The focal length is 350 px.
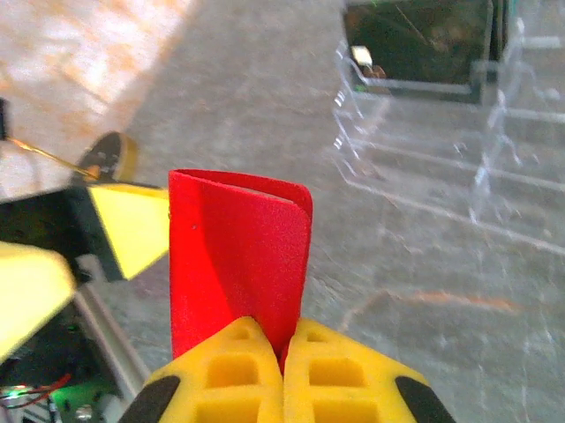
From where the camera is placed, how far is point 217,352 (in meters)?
0.07

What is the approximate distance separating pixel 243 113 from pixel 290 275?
33.8 cm

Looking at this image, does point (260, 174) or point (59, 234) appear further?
point (260, 174)

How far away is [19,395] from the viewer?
0.37 metres

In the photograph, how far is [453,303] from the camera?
201 mm

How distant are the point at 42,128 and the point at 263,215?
2.116 ft

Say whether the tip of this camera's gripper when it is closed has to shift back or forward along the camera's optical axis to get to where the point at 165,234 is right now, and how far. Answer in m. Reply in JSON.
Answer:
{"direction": "forward", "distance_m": 0.097}

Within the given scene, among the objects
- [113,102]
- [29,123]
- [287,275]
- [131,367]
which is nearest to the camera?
[287,275]

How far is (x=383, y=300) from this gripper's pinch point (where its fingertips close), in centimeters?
14.7

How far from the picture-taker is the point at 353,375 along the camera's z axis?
71mm

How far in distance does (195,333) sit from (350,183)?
0.592 feet

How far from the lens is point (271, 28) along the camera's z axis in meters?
0.42

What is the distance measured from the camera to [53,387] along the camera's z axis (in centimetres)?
36.6

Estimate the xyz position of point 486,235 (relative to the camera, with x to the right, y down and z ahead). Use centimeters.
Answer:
(12.0, 1.6, 20.4)

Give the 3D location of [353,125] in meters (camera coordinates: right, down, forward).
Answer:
(0.057, -0.071, 0.293)

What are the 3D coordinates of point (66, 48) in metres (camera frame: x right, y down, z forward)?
(-0.357, -0.262, 0.556)

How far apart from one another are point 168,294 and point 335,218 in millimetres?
189

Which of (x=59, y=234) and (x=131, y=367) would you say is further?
(x=131, y=367)

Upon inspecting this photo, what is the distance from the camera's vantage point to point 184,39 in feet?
1.83

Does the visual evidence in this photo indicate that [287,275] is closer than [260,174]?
Yes

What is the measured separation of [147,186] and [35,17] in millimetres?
505

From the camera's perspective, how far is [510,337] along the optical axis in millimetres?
180

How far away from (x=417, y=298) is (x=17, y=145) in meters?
0.63

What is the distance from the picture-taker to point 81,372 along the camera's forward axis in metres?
0.36

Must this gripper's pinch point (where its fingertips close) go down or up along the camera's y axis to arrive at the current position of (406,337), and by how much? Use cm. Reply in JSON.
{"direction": "down", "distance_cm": 4.3}

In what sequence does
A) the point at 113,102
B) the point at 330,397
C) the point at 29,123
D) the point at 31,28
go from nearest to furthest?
the point at 330,397 → the point at 31,28 → the point at 29,123 → the point at 113,102

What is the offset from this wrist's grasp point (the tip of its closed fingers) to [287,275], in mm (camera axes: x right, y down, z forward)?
(0, -20, -15)
